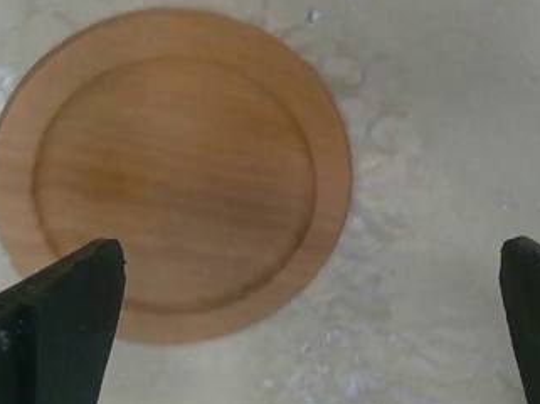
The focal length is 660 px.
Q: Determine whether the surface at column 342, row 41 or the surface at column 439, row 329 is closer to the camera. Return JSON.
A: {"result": "surface at column 342, row 41"}
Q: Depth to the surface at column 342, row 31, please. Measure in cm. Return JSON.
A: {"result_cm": 16.5}
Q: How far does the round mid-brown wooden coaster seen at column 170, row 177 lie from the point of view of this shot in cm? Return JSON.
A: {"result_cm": 16.9}
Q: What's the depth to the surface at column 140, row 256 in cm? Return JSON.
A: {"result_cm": 17.6}
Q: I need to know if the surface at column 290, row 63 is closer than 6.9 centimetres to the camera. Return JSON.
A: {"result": false}
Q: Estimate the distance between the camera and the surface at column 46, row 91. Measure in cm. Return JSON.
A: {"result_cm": 15.5}
